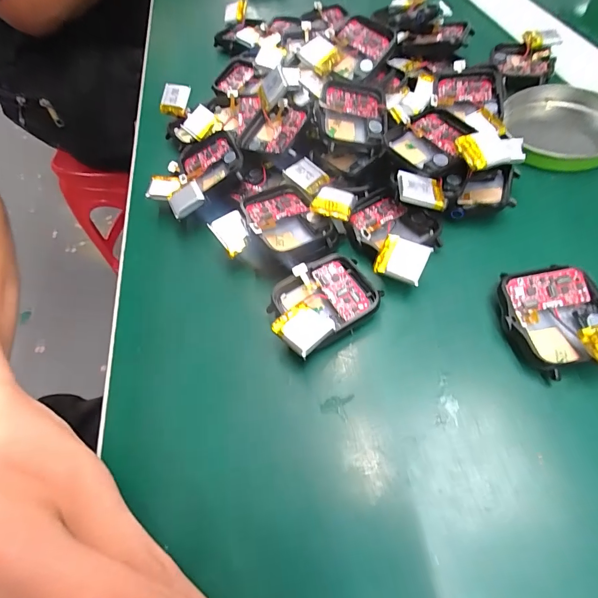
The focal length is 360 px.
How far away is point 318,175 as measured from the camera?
201mm

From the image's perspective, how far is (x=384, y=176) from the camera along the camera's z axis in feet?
0.63

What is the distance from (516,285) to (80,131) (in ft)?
2.10

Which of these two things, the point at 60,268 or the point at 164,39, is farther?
the point at 60,268

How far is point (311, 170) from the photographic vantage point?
0.20 metres

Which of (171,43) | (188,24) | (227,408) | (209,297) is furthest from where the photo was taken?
(171,43)

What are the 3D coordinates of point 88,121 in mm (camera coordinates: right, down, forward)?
(-309, -262, 536)

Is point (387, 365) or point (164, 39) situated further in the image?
point (164, 39)

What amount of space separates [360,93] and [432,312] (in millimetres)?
132

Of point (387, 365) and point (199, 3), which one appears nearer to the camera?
point (387, 365)

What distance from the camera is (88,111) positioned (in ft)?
1.71

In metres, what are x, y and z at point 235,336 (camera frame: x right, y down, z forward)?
(-0.030, 0.018, 0.172)

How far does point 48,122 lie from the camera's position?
0.56 m

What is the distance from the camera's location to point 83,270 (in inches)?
48.62

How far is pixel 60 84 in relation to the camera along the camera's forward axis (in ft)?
1.61

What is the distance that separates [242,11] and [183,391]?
1.122 feet

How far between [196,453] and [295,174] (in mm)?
146

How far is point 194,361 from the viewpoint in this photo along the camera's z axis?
0.17 metres

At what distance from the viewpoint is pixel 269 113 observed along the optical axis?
223mm

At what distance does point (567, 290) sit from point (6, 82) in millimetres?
697

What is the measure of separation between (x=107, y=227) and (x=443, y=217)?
4.495ft

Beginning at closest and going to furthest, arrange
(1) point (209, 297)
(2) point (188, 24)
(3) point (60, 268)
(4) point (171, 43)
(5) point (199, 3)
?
(1) point (209, 297) → (5) point (199, 3) → (2) point (188, 24) → (4) point (171, 43) → (3) point (60, 268)

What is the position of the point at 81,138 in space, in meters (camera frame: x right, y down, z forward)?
(-0.341, -0.251, 0.570)
